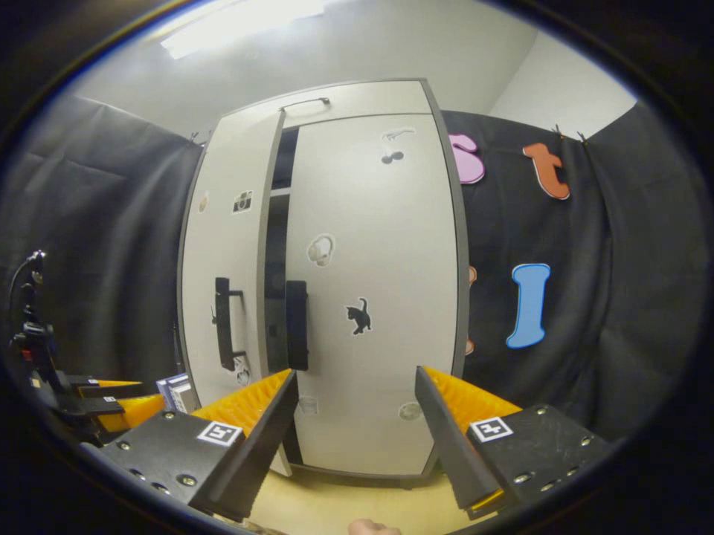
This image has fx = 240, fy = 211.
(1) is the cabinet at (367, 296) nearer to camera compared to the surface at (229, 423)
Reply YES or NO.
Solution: NO
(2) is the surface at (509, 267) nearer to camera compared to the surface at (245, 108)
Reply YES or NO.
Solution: NO
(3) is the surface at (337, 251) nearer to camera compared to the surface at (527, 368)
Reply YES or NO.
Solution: YES
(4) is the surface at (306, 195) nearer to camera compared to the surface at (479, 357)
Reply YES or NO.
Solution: YES
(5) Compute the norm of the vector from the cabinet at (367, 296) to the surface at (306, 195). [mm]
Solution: 206 millimeters
